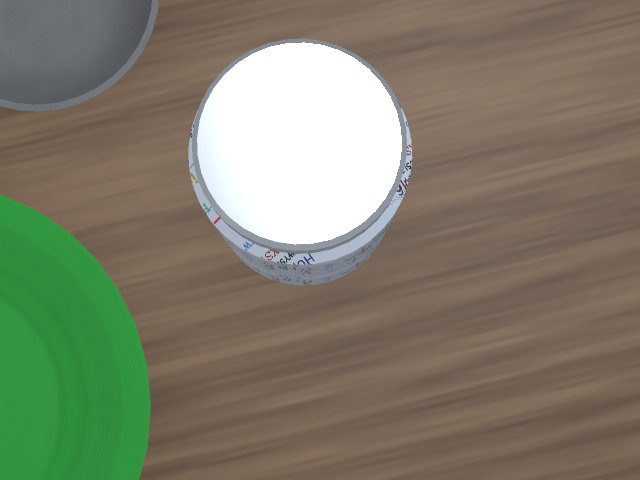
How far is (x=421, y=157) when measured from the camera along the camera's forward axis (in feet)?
1.716

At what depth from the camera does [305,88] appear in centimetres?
39.1

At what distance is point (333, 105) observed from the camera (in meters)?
0.390

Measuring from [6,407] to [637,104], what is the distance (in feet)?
1.040

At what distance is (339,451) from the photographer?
50.9cm

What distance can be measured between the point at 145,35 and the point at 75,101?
0.042 meters

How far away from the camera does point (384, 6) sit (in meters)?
0.531

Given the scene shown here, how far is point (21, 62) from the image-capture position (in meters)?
0.523

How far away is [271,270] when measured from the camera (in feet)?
1.487

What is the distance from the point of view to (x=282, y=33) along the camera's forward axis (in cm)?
52.9

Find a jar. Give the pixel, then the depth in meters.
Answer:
[300, 159], 0.388 meters

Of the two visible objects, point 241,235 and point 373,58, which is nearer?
point 241,235

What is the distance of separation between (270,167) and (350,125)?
0.101ft

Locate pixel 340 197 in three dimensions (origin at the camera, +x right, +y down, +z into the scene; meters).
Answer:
(0.007, -0.014, 0.387)

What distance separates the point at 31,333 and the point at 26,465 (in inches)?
2.29

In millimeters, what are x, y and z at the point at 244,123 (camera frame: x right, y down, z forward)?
(-26, -40, 390)

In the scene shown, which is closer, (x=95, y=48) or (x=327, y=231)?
(x=327, y=231)

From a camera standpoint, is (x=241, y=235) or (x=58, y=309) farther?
(x=58, y=309)
